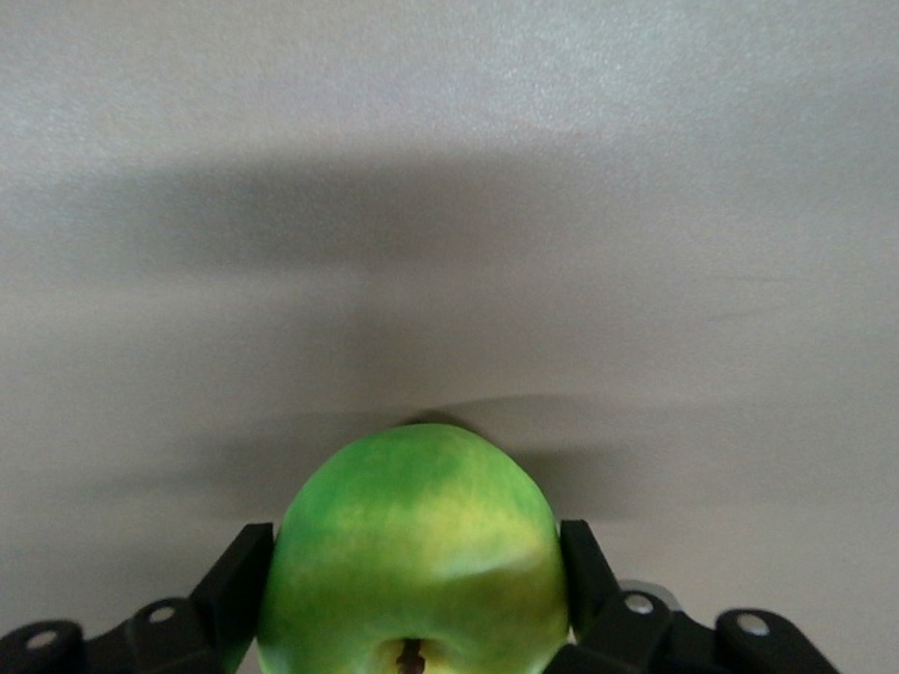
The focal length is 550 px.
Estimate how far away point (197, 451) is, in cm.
18.0
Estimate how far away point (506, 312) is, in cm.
15.9
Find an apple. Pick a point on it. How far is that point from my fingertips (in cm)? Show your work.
Where the fingertips would meet: pixel (416, 537), depth ~ 16.4 cm
Apple: pixel (416, 562), depth ~ 11.7 cm
Forward = object depth - fingertip depth = 11.7 - 16.4 = -4.7 cm
Right of the fingertips ~ 0.3 cm
Down from the fingertips ~ -1.2 cm
Straight-line distance = sqrt(forward**2 + right**2 + down**2) = sqrt((-4.7)**2 + 0.3**2 + (-1.2)**2) = 4.9 cm
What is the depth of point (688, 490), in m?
0.178
